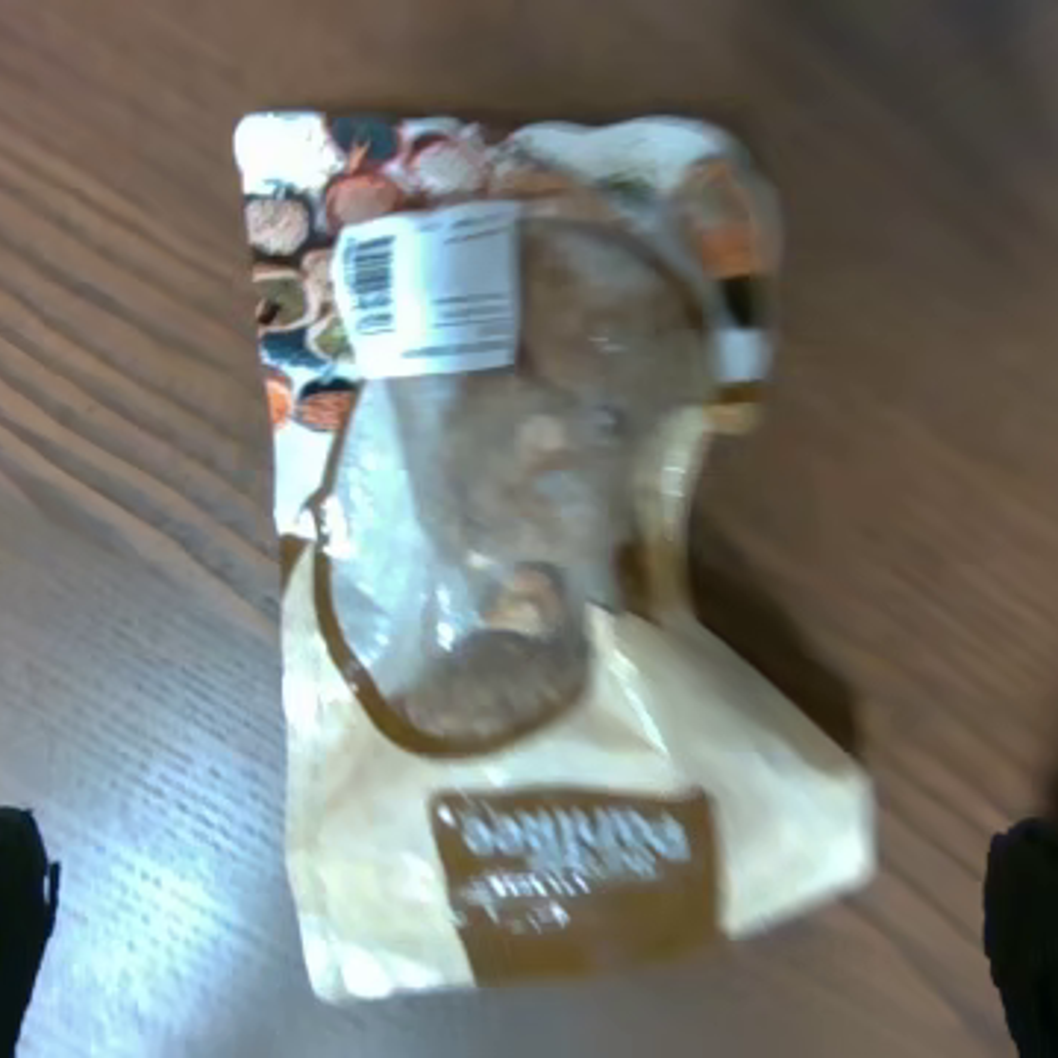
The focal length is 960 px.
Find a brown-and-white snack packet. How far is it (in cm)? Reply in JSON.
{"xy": [577, 806], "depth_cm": 22.2}
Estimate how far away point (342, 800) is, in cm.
24.5
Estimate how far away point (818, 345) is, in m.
0.259
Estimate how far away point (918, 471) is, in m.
0.263
